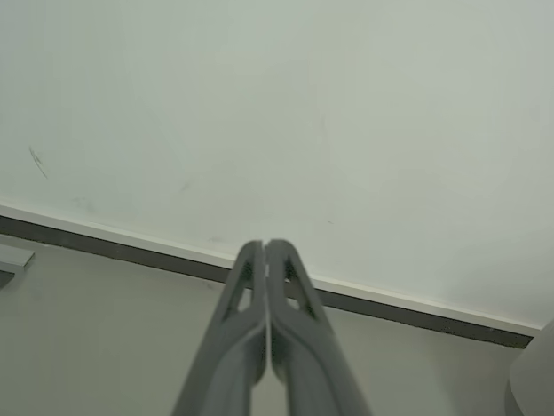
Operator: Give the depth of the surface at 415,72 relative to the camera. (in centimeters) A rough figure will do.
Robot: It's roughly 68 cm from the lens.
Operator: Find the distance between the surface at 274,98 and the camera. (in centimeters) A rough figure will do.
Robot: Depth: 70 cm.
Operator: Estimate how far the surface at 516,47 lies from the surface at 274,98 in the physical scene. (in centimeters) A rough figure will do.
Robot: Around 37 cm, point to point.
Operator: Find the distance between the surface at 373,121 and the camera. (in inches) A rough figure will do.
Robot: Estimated at 28 in.
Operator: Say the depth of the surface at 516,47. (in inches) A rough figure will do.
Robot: I'd say 26 in.
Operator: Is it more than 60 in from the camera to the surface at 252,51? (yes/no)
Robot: No.
